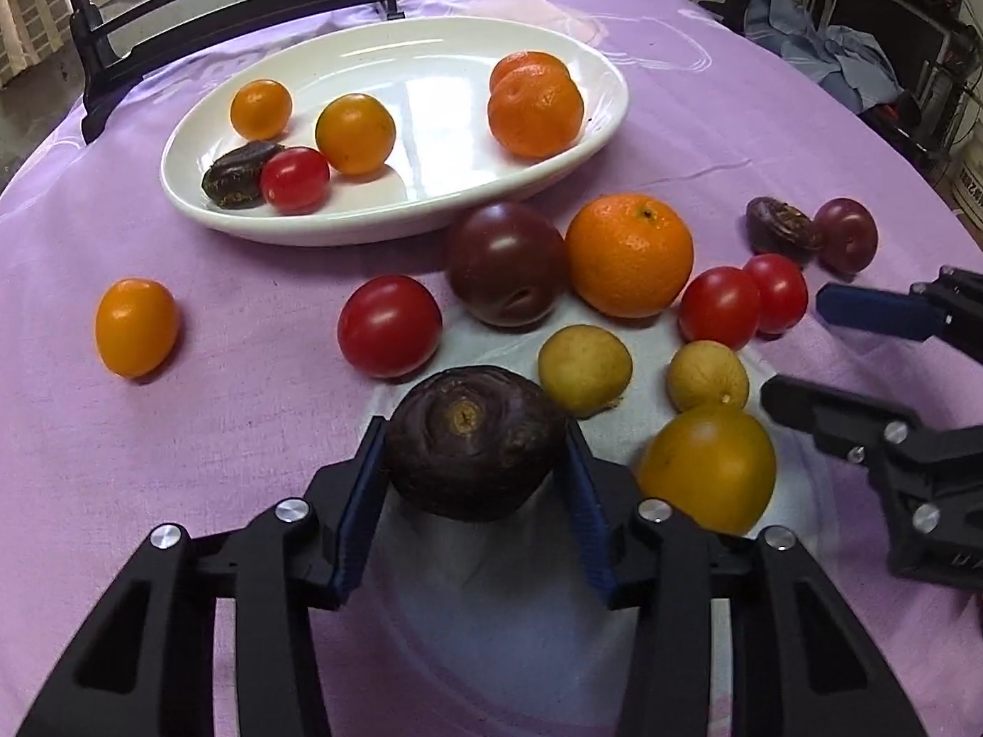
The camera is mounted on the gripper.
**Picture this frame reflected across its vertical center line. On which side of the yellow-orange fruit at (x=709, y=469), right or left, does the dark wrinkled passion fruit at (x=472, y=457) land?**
Right

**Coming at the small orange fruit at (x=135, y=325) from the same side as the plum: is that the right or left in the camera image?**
Right

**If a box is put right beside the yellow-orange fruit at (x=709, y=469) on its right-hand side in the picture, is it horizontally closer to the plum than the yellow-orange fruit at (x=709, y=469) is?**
No

